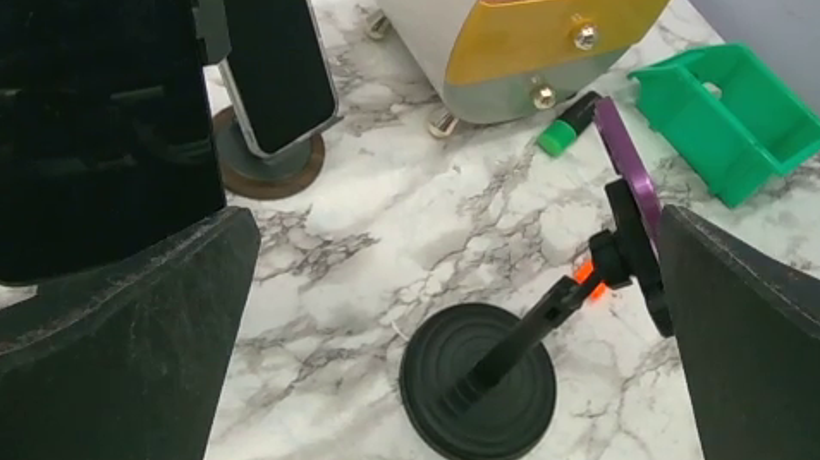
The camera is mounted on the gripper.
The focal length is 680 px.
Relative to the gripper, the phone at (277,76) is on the left.
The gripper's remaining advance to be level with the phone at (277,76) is 23.9cm.
